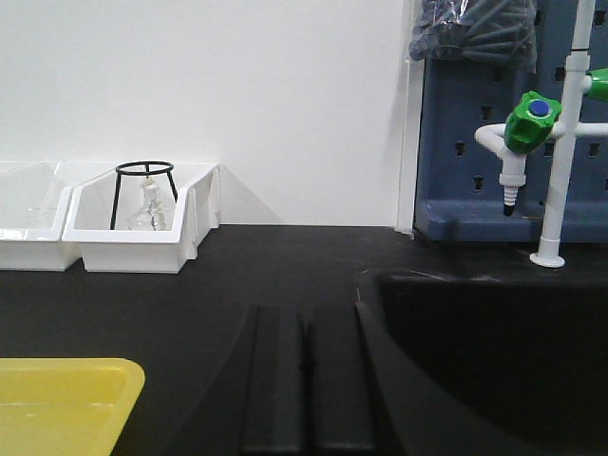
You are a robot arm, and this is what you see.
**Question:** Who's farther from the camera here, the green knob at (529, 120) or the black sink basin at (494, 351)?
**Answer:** the black sink basin

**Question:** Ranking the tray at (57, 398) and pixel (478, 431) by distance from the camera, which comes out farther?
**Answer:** the tray at (57, 398)

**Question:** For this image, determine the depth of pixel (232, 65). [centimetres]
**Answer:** approximately 76.7 cm

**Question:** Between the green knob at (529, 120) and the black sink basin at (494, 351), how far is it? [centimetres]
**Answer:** approximately 35.1 cm

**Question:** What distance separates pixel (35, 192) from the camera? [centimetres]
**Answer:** approximately 78.6 cm

